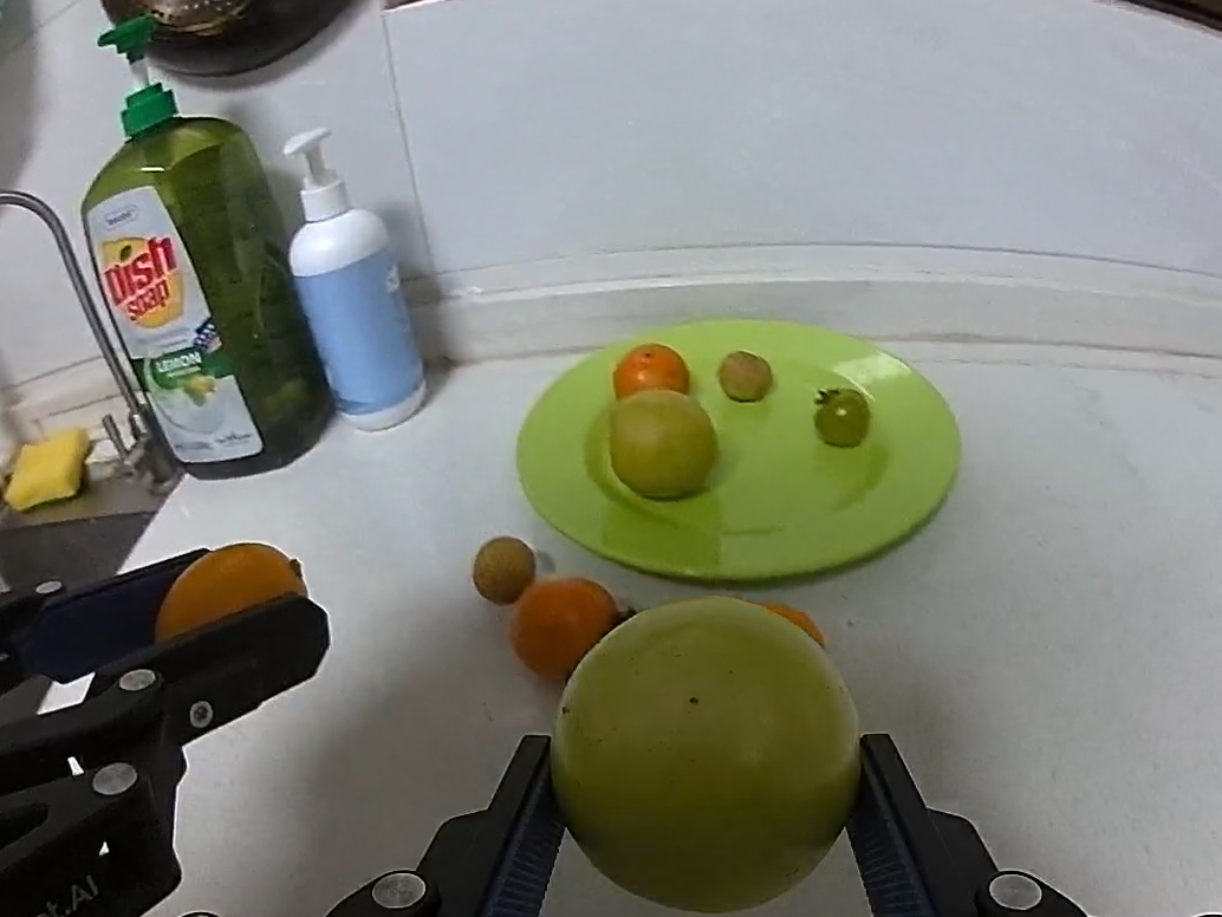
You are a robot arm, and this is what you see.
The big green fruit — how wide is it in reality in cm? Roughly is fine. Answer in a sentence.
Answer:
I'd say 5 cm.
